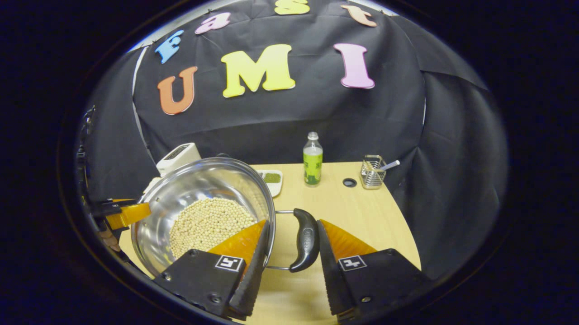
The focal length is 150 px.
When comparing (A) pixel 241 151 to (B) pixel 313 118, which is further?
(A) pixel 241 151

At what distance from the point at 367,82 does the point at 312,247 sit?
76.2cm

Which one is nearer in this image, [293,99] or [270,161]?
[293,99]

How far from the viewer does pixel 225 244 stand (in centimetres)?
8.9

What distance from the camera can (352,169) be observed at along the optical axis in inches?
23.42

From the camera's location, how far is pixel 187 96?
0.541 metres

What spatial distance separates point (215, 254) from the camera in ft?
0.219

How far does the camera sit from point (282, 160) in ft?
2.601

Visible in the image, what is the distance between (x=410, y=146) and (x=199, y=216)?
105.4 centimetres

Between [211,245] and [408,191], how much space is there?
45.63 inches

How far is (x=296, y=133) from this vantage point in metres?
0.699

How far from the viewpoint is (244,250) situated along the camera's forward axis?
0.085 metres

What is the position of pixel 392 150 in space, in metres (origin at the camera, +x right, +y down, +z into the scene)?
(0.611, -0.109, 0.705)

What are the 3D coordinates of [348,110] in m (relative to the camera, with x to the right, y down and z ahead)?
(0.283, -0.306, 0.613)

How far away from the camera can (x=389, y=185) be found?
0.862 m

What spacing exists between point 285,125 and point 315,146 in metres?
0.303

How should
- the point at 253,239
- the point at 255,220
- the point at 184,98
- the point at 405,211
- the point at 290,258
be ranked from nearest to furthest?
the point at 253,239 < the point at 255,220 < the point at 290,258 < the point at 184,98 < the point at 405,211

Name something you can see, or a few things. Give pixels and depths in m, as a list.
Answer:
- tabletop [348, 183]: 0.521 m
